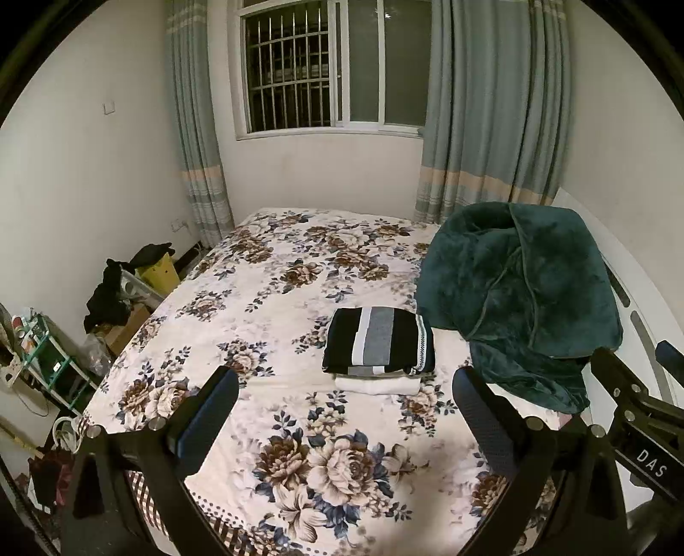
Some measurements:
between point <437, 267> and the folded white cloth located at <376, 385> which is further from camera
Point <437, 267>.
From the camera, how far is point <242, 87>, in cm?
136.6cm.
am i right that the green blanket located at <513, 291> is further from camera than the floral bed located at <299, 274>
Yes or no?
No.
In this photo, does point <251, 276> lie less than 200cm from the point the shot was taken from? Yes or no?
Yes.
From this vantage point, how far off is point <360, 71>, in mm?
1313mm.
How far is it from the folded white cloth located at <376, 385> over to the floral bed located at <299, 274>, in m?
0.592m.
